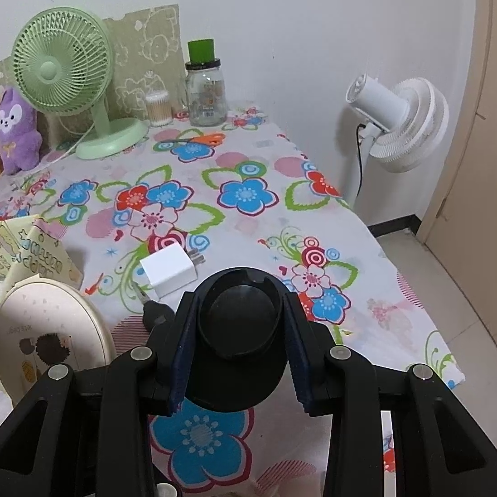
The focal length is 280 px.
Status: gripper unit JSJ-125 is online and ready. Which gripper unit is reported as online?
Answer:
The unit reported as online is JSJ-125.
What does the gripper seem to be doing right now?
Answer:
It seems to be holding or reaching for a round black object at the table with the flowery cloth.
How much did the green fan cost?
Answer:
Can't tell from the photo.
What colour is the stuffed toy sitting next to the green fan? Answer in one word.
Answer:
Purple
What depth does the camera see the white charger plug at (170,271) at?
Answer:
25.7 cm.
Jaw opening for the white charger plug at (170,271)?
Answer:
4.5 cm.
